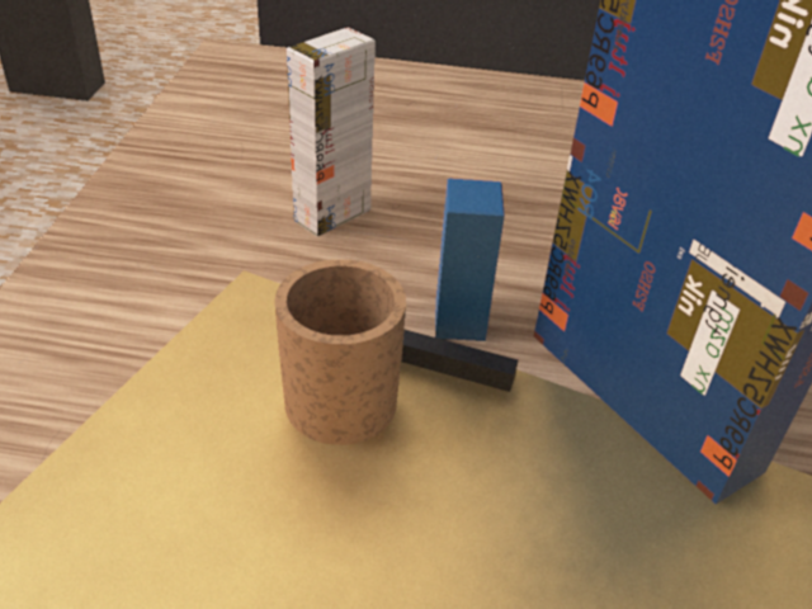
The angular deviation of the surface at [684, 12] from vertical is 0°.
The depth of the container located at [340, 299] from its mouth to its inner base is 5.3 cm.
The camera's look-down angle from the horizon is 41°.
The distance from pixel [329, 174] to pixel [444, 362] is 12.2 cm.
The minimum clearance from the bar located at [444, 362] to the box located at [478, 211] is 1.0 cm.
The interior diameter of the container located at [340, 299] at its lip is 4.1 cm.
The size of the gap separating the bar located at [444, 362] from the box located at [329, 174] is 8.2 cm.
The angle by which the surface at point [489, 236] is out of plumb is 0°.
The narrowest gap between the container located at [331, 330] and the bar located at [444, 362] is 0.8 cm.
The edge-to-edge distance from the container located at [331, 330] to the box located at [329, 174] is 9.3 cm.
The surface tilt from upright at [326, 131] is 0°.
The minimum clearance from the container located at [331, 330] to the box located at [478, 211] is 3.3 cm.
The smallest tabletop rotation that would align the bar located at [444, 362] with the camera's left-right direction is 19°.
